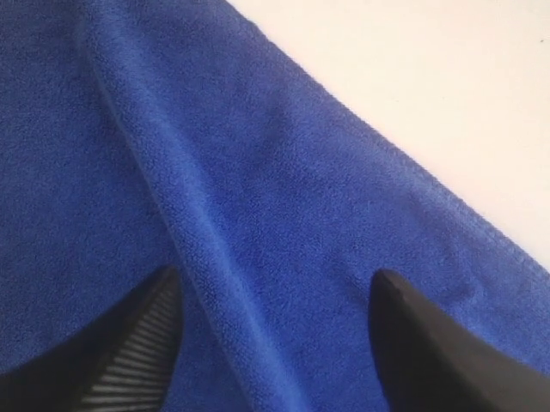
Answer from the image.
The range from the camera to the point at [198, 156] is 19.7 cm.
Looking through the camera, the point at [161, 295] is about 9.9 cm away.
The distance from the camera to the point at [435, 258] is 18.1 cm.
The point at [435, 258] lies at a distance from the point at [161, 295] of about 12.6 cm.
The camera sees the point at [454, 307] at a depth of 17.8 cm.
